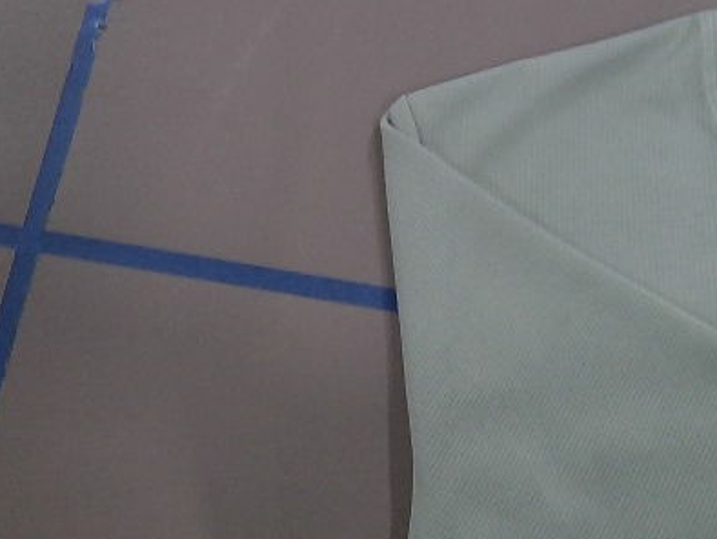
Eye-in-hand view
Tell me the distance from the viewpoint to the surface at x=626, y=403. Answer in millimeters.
337 mm
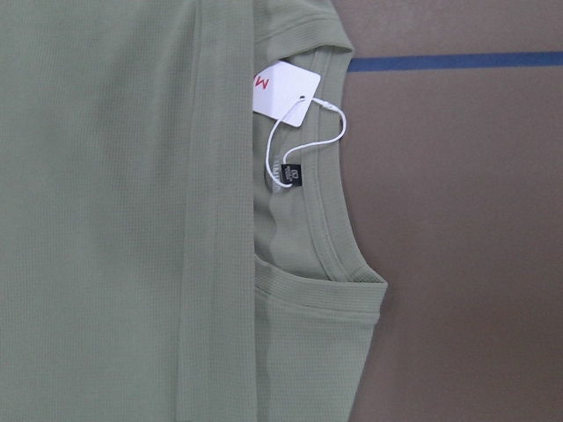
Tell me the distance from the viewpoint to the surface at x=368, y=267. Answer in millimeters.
265 mm
